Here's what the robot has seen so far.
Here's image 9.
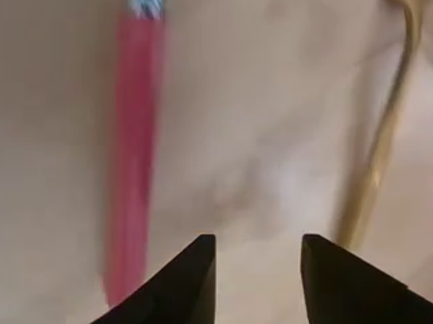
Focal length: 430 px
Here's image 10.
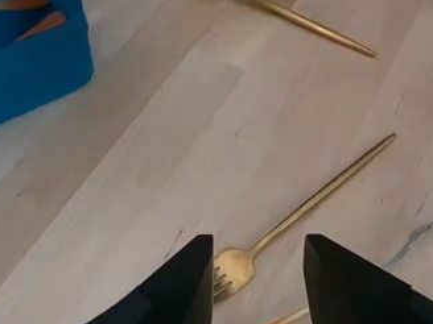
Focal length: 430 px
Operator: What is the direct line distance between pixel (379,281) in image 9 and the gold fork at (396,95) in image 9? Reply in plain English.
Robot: Approximately 0.105 m.
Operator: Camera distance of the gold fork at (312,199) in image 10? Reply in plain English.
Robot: It's roughly 0.274 m from the lens.
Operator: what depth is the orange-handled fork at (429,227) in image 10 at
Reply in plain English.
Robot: Looks like 0.266 m.
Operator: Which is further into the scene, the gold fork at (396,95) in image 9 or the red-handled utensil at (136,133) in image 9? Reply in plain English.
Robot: The gold fork is deeper.
